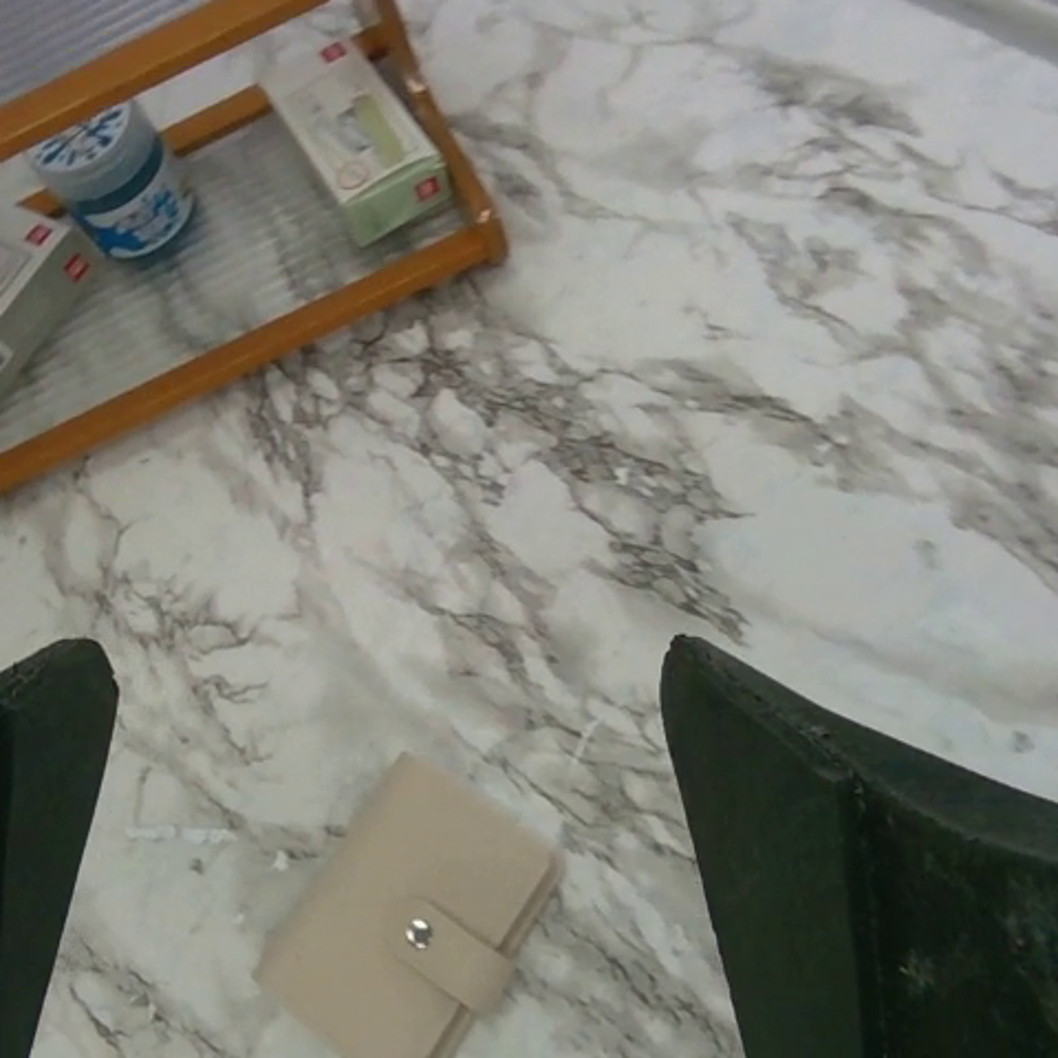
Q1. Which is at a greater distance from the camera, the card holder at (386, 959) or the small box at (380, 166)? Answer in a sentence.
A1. Between the card holder at (386, 959) and the small box at (380, 166), the more distant from the lens is the small box.

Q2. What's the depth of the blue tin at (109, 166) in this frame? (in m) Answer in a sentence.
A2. The blue tin at (109, 166) has a depth from the camera of 0.475 m.

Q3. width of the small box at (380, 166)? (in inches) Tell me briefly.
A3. The small box at (380, 166) measures 2.2 in across.

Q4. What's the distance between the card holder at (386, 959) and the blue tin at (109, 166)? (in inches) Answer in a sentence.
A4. The card holder at (386, 959) and the blue tin at (109, 166) sit about 15.3 in from each other.

